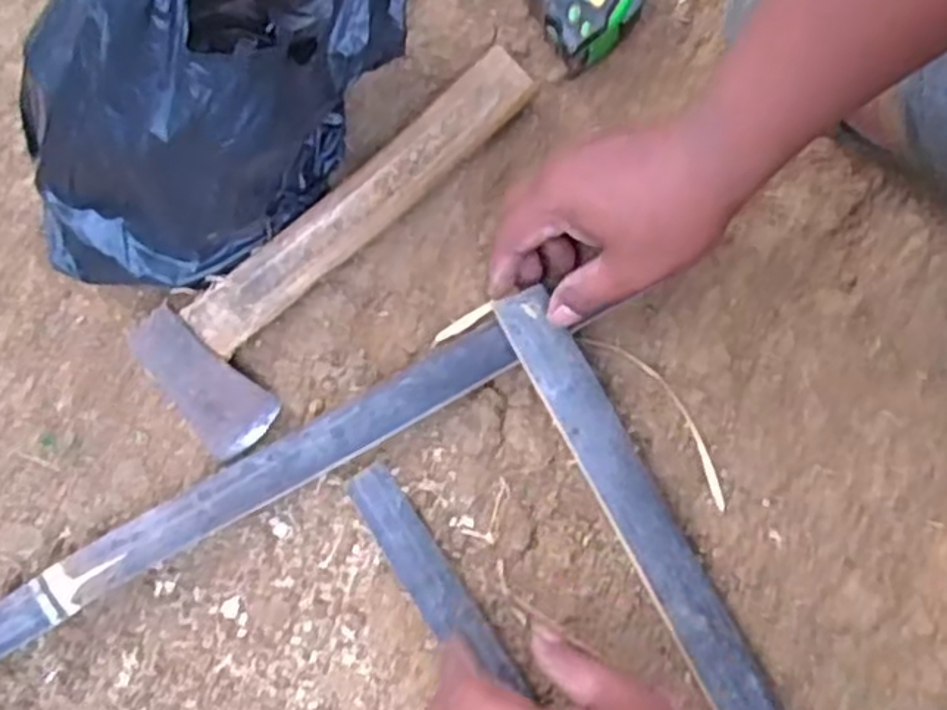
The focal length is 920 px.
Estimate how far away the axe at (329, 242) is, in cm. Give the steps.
Opposite edges: (155, 382), (536, 83)
Real size: about 27.7 cm
Size in pixels = sqrt((536 - 155)^2 + (382 - 83)^2) = 484 px
Depth = focal length * real size / size in pixels = 920 * 27.7 / 484 = 52.7 cm
